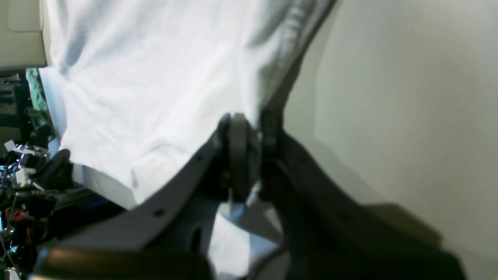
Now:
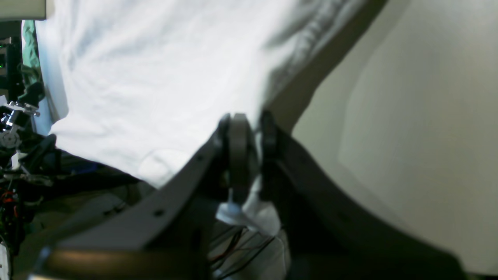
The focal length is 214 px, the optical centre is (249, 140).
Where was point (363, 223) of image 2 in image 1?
on the gripper
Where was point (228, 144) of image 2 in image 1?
on the gripper
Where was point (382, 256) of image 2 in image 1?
on the gripper
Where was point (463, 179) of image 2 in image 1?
out of view
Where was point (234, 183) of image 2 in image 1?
on the gripper
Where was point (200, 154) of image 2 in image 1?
on the gripper
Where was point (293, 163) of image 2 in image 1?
on the gripper
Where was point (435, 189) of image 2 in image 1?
out of view
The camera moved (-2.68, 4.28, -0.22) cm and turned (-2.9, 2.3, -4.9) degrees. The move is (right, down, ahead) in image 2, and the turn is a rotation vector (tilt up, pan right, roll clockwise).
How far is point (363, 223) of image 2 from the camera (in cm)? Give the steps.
Match in image 1: it moves with the camera, so can't triangulate
Estimated depth: about 5.5 cm
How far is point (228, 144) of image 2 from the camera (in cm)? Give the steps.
Match in image 1: it moves with the camera, so can't triangulate
Estimated depth: about 9.3 cm
